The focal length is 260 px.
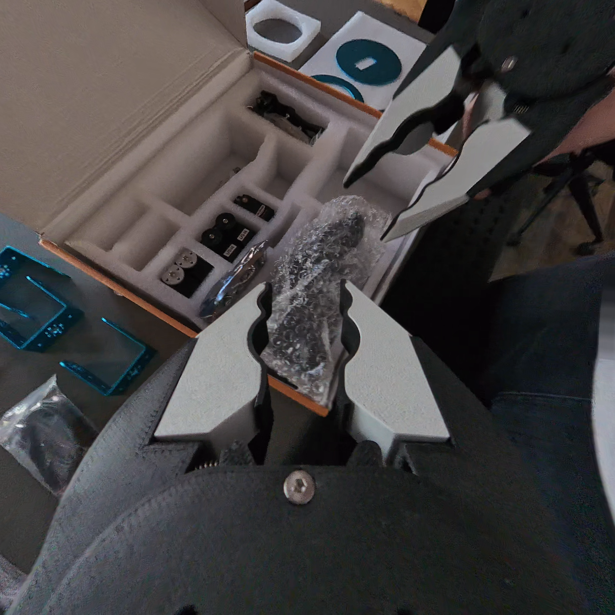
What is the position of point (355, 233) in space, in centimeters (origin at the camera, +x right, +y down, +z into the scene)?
(4.2, -6.6, 22.9)

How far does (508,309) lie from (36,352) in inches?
19.82

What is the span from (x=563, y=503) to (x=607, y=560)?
0.091 ft

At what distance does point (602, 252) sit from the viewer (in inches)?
51.30

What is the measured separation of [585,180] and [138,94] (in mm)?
1708

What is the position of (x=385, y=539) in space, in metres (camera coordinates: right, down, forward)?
(0.013, 0.039, 0.043)

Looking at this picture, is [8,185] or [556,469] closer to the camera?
[556,469]

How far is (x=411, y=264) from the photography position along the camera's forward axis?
33.0 cm

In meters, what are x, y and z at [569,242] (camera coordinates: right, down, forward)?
(1.314, -0.323, 1.293)

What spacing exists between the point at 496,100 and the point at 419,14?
2507mm

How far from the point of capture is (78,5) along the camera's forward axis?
0.252m

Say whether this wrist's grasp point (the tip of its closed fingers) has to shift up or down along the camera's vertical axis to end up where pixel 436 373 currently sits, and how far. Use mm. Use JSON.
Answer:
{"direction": "down", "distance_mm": 35}

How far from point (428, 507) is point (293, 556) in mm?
25

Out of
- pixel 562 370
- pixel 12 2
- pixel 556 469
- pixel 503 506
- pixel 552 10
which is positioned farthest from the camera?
pixel 12 2

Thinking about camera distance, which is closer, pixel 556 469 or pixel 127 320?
pixel 556 469

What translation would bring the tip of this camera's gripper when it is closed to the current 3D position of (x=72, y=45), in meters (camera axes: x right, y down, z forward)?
(-0.225, -0.237, 0.095)

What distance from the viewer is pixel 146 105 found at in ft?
0.888

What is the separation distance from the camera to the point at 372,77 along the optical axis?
452 millimetres

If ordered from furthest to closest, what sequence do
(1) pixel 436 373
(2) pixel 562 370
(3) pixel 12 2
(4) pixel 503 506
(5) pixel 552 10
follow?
1. (3) pixel 12 2
2. (2) pixel 562 370
3. (5) pixel 552 10
4. (1) pixel 436 373
5. (4) pixel 503 506

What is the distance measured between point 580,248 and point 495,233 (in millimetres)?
1432

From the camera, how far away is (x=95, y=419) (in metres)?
0.259

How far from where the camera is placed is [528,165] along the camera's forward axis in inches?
5.87

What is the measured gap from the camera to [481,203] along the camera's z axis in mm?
369

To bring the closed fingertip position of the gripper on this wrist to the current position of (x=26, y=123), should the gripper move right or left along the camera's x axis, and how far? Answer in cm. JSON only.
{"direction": "left", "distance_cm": 24.9}

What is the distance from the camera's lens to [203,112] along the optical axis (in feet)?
0.980

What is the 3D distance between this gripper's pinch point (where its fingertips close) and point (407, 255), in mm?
249
